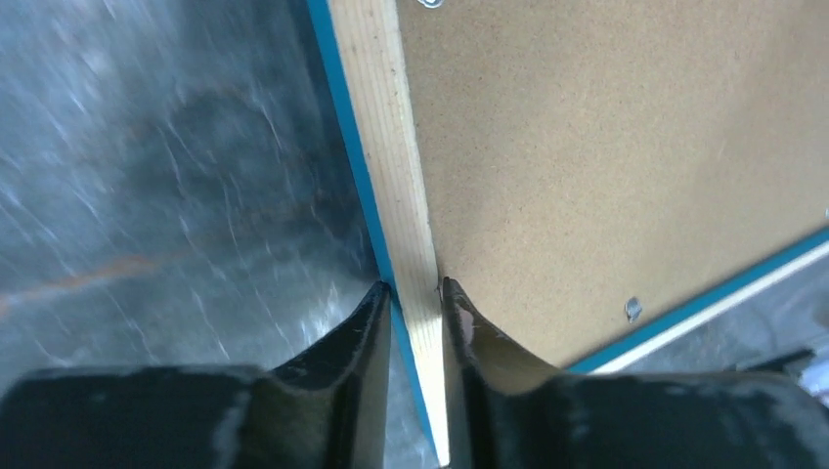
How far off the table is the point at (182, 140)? 0.0 in
